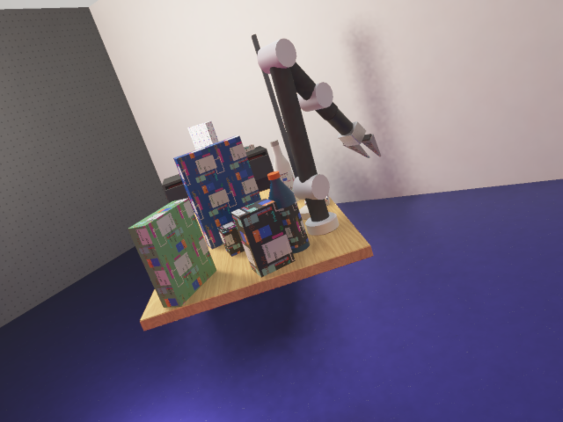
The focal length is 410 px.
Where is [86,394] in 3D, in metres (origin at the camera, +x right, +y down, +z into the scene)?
(-0.998, 0.939, 2.080)

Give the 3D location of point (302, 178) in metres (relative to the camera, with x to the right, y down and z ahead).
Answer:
(0.055, -0.087, 1.072)

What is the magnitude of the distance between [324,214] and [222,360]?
1220 millimetres

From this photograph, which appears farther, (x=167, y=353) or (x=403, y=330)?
(x=167, y=353)

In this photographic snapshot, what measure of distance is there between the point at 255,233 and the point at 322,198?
0.23m

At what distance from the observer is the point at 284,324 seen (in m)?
2.12

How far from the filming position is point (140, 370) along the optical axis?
2132 millimetres

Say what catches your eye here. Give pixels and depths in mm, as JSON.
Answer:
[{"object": "box", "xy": [217, 184], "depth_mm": 1240}, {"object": "bottle", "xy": [288, 213], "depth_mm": 1006}]

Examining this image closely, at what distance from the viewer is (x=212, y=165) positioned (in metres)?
1.23

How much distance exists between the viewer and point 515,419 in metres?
1.24

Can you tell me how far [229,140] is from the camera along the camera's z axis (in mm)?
1233

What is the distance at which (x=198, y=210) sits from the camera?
1228mm

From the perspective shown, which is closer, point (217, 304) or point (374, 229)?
point (217, 304)

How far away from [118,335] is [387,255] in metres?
1.77

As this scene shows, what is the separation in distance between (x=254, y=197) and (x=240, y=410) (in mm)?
917

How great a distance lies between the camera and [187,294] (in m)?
0.98

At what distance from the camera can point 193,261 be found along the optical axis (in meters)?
1.01

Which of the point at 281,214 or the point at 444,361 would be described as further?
the point at 444,361
